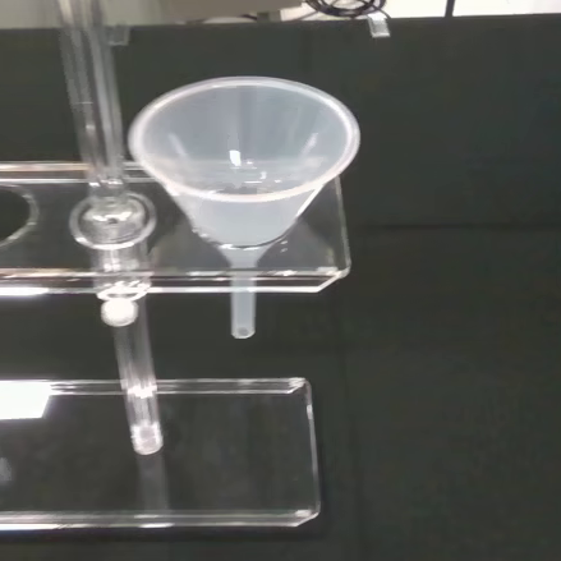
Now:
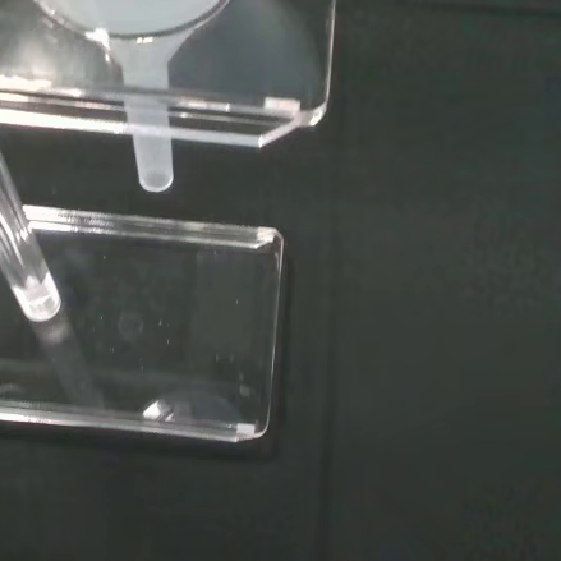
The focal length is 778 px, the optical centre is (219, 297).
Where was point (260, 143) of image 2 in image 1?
[316, 290]
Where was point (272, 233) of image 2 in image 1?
[301, 380]
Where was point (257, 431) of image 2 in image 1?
[311, 514]
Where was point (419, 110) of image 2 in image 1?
[388, 293]
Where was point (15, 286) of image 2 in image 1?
[134, 426]
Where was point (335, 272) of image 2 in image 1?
[349, 404]
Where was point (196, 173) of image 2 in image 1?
[240, 348]
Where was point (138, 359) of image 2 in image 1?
[220, 475]
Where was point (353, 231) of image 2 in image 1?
[356, 375]
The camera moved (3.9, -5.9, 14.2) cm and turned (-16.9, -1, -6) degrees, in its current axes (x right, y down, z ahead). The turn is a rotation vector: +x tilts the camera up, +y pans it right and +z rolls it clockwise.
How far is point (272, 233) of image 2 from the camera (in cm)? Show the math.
Match in image 1: (301, 380)
Lens distortion: small
With the camera's turn undone = (301, 380) rotated by (16.9, 1, 6) degrees = (319, 158)
Parallax in y = 158 - 233 = -75 px
Pixels from centre = 158 - 297 = -139 px
Depth = (focal length * move down - pixels from centre * move ahead) / parallax = (778 * (-5.9) - (-139) * 14.2) / (-75) = (-4590.2 - (-1973.8)) / (-75) = -2616.4 / (-75) = 34.9 cm
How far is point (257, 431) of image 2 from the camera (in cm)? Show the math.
Match in image 1: (311, 514)
Lens distortion: small
With the camera's turn undone = (311, 514) rotated by (16.9, 1, 6) degrees = (311, 288)
Parallax in y = 288 - 431 = -143 px
Pixels from centre = 288 - 297 = -9 px
Depth = (focal length * move down - pixels from centre * move ahead) / parallax = (778 * (-5.9) - (-9) * 14.2) / (-143) = (-4590.2 - (-127.8)) / (-143) = -4462.4 / (-143) = 31.2 cm
